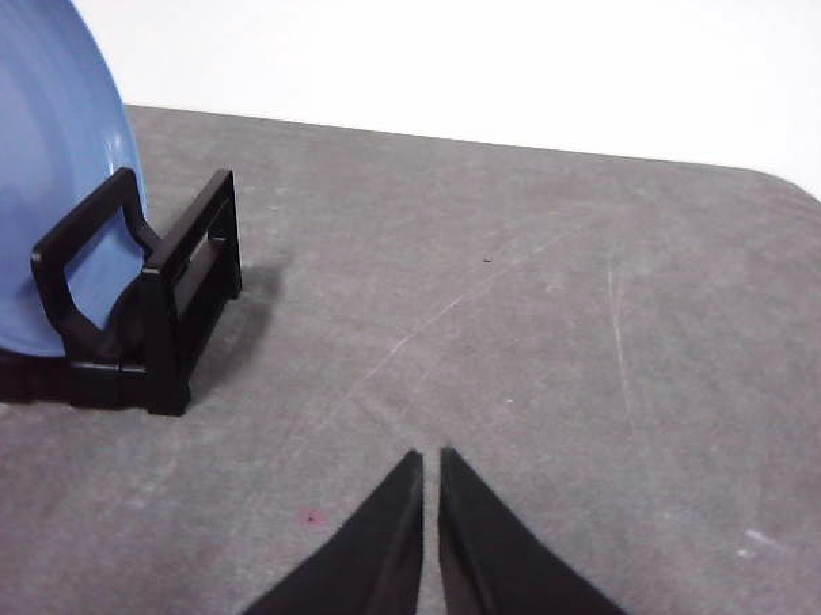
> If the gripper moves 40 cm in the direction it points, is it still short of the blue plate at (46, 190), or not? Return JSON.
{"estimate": false}
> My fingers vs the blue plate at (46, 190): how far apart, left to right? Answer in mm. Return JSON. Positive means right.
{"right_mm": -202}
